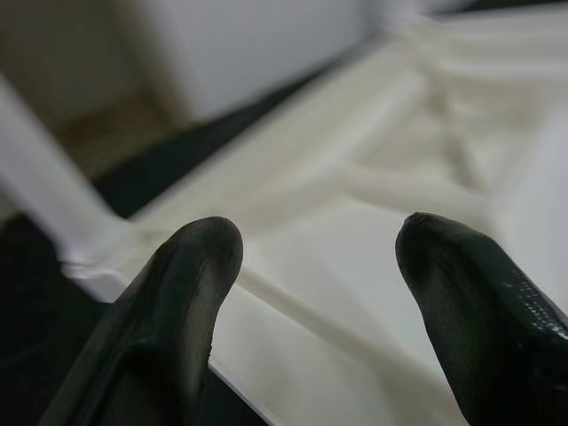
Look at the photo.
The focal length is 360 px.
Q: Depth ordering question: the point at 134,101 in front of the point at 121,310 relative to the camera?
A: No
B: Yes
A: A
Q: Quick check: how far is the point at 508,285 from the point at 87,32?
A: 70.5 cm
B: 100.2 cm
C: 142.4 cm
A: B
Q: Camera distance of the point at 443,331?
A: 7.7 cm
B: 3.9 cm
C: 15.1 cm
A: A
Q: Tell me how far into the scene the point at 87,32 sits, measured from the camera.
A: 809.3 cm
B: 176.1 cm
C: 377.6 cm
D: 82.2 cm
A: D
